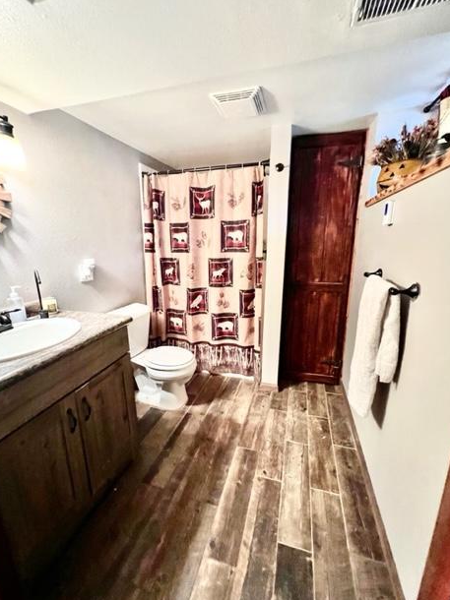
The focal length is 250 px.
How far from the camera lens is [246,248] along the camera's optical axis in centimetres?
207

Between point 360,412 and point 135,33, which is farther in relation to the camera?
point 360,412

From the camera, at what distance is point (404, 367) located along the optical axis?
39.9 inches

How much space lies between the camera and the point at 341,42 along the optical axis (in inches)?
34.4

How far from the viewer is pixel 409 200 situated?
1070 mm

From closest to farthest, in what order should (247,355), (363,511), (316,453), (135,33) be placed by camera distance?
(135,33)
(363,511)
(316,453)
(247,355)

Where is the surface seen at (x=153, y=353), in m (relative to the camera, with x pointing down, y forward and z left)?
(0.42, 1.98, 0.57)

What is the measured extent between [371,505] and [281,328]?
1206 mm

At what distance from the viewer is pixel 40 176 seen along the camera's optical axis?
1.42m

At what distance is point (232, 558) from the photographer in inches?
41.4

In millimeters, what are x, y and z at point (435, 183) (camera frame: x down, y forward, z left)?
(-405, 862, -729)

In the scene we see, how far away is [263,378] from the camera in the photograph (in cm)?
220

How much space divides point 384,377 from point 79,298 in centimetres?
183

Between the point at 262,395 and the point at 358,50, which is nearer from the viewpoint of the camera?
the point at 358,50

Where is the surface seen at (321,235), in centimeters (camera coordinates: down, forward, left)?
(-53, 203, -79)

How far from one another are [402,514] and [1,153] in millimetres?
2243

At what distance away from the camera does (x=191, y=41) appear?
0.86 m

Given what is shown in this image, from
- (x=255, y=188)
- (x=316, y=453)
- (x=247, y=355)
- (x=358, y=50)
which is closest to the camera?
(x=358, y=50)

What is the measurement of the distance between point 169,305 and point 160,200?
96 cm

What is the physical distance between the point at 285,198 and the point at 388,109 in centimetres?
80

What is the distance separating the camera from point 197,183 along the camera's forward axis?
2.09m

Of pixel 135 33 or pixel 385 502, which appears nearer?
pixel 135 33

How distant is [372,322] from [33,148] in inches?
78.2
